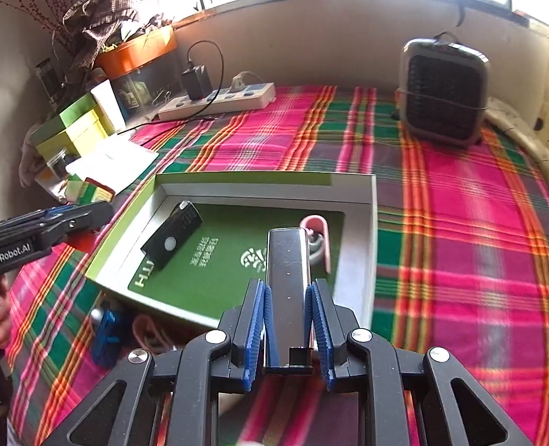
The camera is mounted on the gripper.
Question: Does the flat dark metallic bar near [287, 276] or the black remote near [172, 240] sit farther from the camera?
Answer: the black remote

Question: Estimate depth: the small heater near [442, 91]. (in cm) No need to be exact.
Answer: 23 cm

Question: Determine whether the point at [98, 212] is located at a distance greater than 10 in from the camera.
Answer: nope

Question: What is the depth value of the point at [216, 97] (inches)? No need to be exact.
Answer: 18 in

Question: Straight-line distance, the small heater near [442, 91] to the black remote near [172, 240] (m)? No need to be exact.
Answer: 0.34 m

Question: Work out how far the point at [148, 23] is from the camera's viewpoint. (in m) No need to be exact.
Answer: 0.46 m

